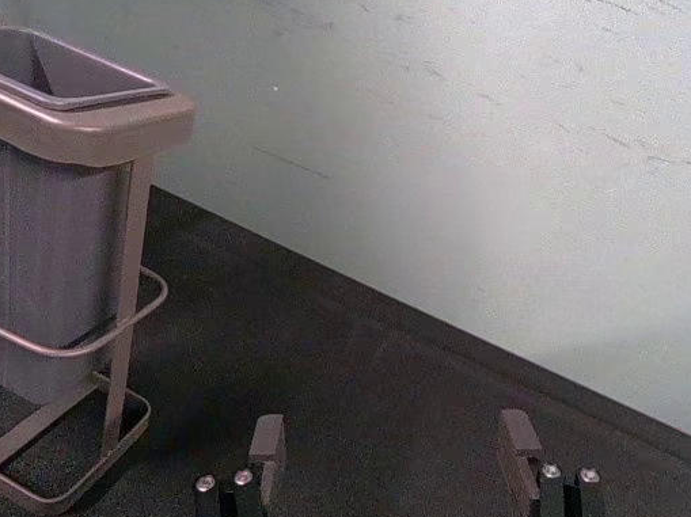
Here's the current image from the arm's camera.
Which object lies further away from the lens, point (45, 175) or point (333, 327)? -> point (333, 327)
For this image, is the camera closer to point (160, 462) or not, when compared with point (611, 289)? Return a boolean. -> true
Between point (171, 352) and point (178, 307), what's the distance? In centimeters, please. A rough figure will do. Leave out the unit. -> 4
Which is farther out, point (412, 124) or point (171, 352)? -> point (412, 124)
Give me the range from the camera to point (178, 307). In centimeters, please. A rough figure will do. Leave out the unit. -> 34
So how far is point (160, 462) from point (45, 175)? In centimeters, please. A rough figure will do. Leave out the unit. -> 15
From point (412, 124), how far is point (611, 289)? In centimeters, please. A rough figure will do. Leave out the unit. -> 33
